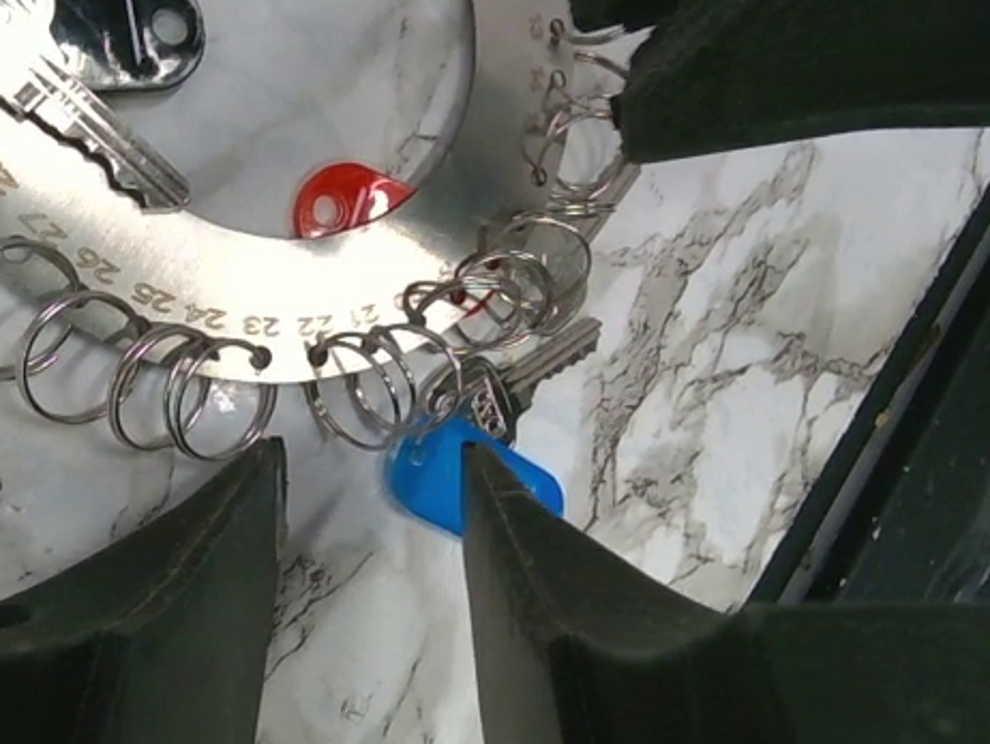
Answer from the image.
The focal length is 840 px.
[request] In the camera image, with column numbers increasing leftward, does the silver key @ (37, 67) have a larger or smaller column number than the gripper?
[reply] larger
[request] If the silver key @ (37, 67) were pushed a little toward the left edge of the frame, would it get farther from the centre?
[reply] yes
